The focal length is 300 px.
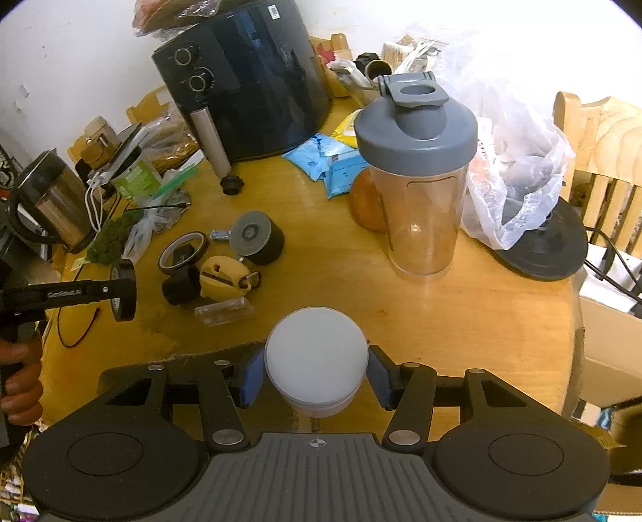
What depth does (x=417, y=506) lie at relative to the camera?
3.7 centimetres

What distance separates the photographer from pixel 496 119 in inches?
11.64

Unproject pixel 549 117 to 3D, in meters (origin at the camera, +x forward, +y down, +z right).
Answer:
(0.233, -0.188, 0.269)

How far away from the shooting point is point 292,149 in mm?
500

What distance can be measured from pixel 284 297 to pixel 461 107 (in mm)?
262

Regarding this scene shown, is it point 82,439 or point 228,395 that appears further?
point 228,395

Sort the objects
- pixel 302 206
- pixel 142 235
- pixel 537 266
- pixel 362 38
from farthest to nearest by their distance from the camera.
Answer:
pixel 362 38 > pixel 142 235 > pixel 302 206 > pixel 537 266

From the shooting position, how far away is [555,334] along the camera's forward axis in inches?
8.93

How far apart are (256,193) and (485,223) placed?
0.34 m

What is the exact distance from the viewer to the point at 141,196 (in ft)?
1.76

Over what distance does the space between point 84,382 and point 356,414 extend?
1.405 ft

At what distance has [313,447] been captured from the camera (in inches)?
2.15

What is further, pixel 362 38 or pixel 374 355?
pixel 362 38

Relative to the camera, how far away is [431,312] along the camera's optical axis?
0.928 feet

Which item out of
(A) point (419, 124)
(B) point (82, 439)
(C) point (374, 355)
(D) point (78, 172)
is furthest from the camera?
(D) point (78, 172)

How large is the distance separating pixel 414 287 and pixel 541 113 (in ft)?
0.88

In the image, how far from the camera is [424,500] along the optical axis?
38 millimetres

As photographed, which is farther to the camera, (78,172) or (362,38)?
(78,172)

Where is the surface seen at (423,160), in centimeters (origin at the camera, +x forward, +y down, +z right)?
(16.7, -7.3, 6.5)

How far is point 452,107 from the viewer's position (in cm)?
16.1

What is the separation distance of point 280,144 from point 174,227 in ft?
0.78

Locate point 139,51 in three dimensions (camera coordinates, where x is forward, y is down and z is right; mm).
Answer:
(640, -748, -588)

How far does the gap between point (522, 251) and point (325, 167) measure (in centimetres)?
28.8
